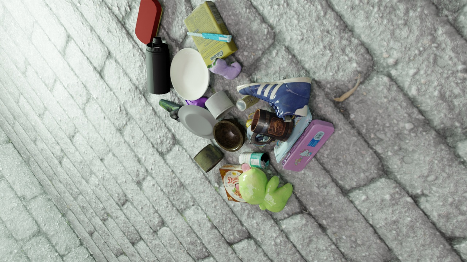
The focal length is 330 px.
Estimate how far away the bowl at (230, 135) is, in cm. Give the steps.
Edges: (229, 119), (229, 151)
Physical size across the line of sight ≈ 11.5 cm
Apparent size = 151 - 119 = 32 px
Distance from the camera = focal length · physical size / apparent size = 330 · 11.5 / 32 = 118.6 cm
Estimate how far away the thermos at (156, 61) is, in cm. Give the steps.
Edges: (157, 36), (159, 94)
Physical size across the line of sight ≈ 21.6 cm
Apparent size = √((159 - 157)² + (94 - 36)²) = 58 px
Distance from the camera = focal length · physical size / apparent size = 330 · 21.6 / 58 = 122.9 cm
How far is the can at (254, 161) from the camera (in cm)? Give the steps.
Edges: (238, 157), (269, 161)
Physical size across the line of sight ≈ 11.0 cm
Apparent size = √((269 - 238)² + (161 - 157)²) = 31 px
Distance from the camera = focal length · physical size / apparent size = 330 · 11.0 / 31 = 117.1 cm
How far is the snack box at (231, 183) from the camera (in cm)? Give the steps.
Edges: (230, 164), (234, 201)
Physical size across the line of sight ≈ 14.2 cm
Apparent size = √((234 - 230)² + (201 - 164)²) = 37 px
Distance from the camera = focal length · physical size / apparent size = 330 · 14.2 / 37 = 126.6 cm
